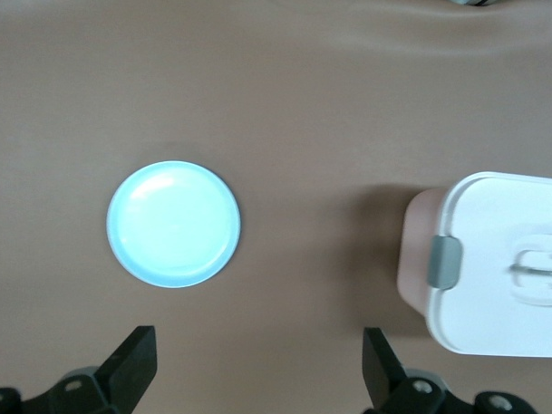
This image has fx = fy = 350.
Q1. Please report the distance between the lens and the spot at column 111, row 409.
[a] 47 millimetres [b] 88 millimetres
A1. [b] 88 millimetres

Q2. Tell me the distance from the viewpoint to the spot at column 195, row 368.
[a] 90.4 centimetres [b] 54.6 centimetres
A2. [b] 54.6 centimetres

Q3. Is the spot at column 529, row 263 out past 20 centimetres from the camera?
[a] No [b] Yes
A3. [b] Yes

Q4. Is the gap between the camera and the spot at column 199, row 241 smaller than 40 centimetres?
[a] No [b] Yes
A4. [a] No

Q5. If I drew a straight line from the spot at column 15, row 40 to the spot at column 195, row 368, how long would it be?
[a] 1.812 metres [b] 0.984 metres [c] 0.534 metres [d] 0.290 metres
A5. [c] 0.534 metres

